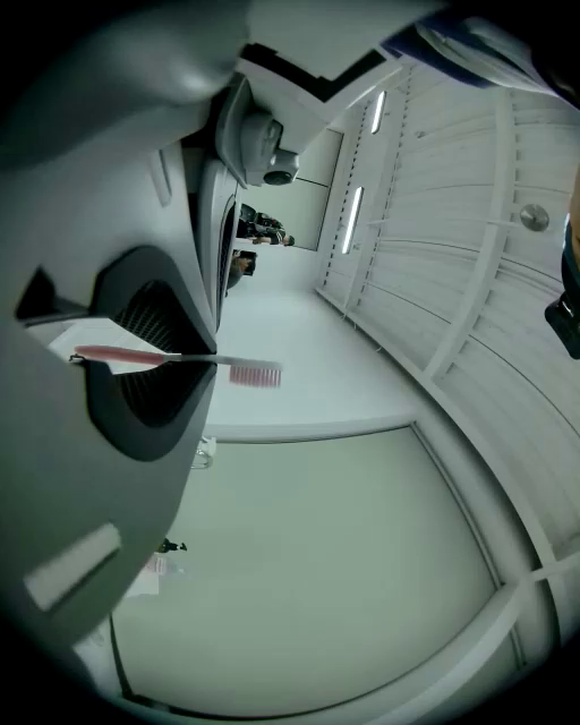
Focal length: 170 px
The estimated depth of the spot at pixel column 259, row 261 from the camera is 378 centimeters.
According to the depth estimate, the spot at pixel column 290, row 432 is 100 centimeters from the camera.
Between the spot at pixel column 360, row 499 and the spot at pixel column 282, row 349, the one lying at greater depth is the spot at pixel column 282, row 349.
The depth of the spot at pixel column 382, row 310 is 236 centimeters.
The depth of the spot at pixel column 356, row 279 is 276 centimeters.
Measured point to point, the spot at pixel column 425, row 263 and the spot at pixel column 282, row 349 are 199 centimeters apart.
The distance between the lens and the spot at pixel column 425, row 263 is 158 centimeters.
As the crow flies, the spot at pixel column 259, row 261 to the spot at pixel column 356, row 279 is 240 centimeters.
